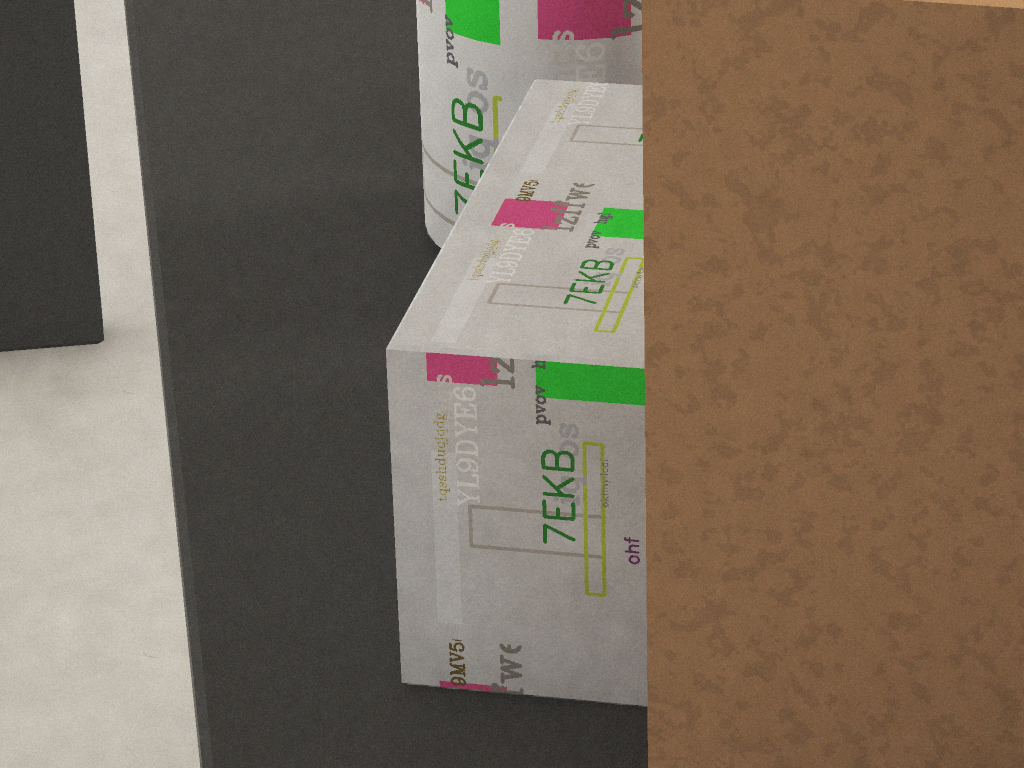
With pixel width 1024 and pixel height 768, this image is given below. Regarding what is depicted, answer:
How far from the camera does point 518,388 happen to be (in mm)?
607

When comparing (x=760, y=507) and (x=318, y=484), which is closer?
(x=760, y=507)

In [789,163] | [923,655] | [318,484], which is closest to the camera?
[789,163]

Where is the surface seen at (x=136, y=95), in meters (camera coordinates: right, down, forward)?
(-0.102, -0.078, 0.914)

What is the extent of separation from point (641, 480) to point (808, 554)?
0.083 metres

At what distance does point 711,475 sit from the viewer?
52.9 centimetres

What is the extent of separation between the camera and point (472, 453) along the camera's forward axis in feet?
2.017

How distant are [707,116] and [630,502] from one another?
0.417 ft

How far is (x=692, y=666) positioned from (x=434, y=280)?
0.382ft

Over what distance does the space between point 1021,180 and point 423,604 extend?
0.181 meters

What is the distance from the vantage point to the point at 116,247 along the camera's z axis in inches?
90.87

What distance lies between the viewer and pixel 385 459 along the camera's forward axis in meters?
0.723

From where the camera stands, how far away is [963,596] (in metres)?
0.527

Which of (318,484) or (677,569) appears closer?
(677,569)

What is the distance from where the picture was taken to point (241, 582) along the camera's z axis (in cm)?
67.8

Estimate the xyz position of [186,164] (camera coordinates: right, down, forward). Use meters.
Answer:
(-0.084, -0.057, 0.868)

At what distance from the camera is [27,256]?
84.16 inches

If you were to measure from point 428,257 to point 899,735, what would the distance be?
0.297 m

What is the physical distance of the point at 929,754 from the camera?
542 millimetres

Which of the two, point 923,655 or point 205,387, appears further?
point 205,387

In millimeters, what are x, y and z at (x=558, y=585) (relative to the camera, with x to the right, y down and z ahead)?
(9, 37, 624)

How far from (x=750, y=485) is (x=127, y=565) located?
1.419 m

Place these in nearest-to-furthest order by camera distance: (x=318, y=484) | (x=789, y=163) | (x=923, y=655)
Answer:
1. (x=789, y=163)
2. (x=923, y=655)
3. (x=318, y=484)
